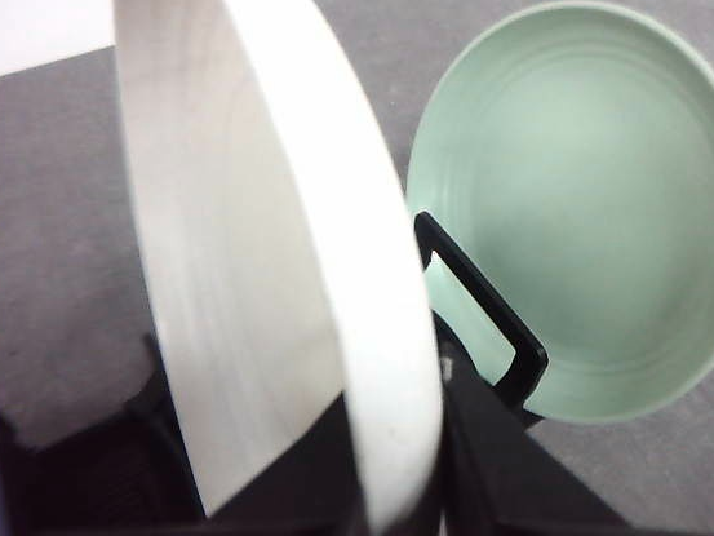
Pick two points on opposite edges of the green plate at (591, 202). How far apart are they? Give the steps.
True span ≈ 19.5 cm
Opposite edges: (541, 5), (638, 415)
Span in pixels = sqrt((638 - 541)^2 + (415 - 5)^2) = 421 px
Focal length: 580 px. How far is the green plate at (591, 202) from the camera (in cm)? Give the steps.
Depth = focal length * true span / span in pixels = 580 * 19.5 / 421 = 26.9 cm
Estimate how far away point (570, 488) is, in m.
0.08
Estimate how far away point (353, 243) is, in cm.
7.6
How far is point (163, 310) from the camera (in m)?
0.23
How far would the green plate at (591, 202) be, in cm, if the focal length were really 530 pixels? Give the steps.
Depth = focal length * true span / span in pixels = 530 * 19.5 / 421 = 24.5 cm
